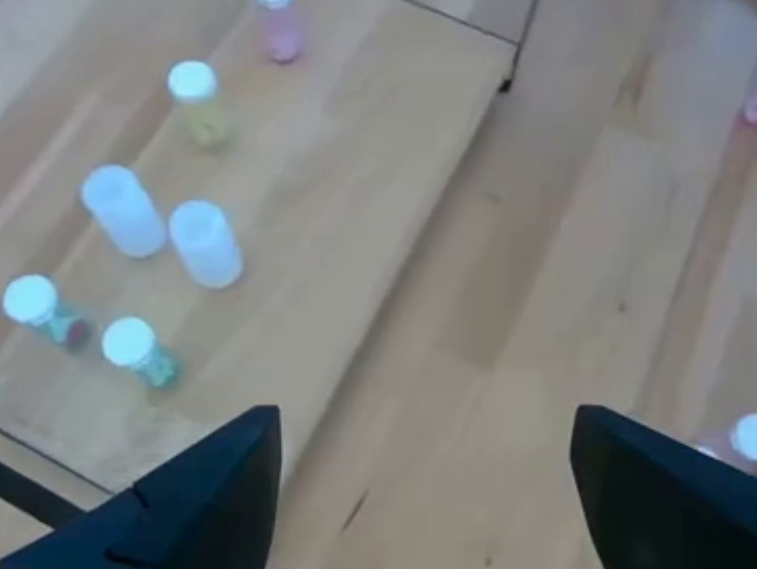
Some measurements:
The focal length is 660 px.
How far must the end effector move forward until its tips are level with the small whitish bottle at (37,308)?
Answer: roughly 23.3 centimeters
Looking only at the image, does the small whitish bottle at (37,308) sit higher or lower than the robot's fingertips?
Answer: higher
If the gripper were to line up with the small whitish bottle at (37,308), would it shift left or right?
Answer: left
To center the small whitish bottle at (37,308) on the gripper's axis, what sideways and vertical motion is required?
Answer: 18.5 centimeters to the left, then 5.4 centimeters down
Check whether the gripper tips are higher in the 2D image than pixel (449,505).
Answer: yes
